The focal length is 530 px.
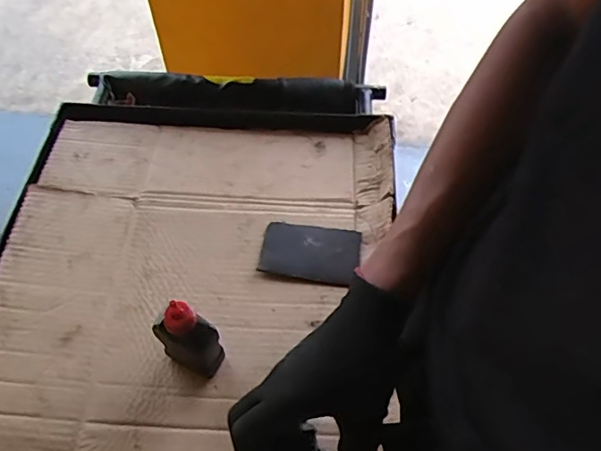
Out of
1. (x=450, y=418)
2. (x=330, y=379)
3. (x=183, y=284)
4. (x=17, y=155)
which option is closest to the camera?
(x=450, y=418)

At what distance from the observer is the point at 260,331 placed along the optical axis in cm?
56.9

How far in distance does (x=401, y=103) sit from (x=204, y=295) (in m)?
1.535

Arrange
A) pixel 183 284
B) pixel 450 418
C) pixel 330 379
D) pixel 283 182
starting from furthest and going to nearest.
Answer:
pixel 283 182 > pixel 183 284 > pixel 330 379 > pixel 450 418

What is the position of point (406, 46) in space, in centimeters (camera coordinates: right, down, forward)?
(42.3, -71.3, 211.2)

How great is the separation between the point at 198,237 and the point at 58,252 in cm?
15.5

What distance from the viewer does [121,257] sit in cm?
60.7

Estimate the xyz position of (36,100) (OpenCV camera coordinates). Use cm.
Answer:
(-94.0, -44.4, 188.0)

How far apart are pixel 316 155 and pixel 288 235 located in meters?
0.135

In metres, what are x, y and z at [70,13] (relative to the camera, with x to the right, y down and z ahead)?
(-0.907, -0.833, 2.081)

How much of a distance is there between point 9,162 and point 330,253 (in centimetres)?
146.8

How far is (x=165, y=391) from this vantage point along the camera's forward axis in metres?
0.532

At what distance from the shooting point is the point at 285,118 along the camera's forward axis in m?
0.716

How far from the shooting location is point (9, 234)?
59.6 centimetres

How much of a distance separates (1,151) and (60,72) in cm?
38.9

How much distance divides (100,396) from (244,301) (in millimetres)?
173

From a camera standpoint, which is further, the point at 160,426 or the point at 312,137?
the point at 312,137

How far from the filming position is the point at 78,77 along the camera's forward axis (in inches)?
75.75

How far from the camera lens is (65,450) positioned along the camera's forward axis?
0.494 metres

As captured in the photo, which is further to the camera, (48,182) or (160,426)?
(48,182)

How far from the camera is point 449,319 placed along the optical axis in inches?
14.37

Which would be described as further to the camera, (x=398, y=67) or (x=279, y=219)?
(x=398, y=67)

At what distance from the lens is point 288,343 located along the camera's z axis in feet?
1.844
